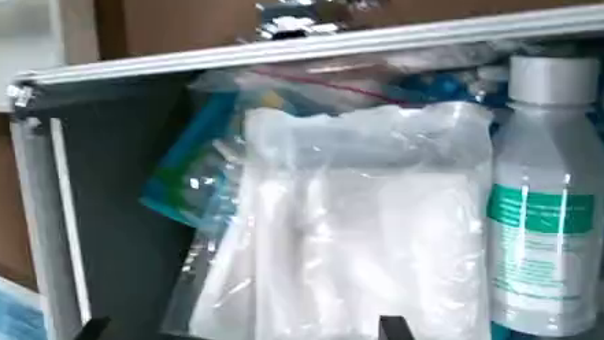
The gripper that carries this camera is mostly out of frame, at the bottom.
<question>How far must the arm move sideways so the gripper is aligned with the disinfectant at (541, 224)? In metres, please.</question>
<answer>right by 0.099</answer>
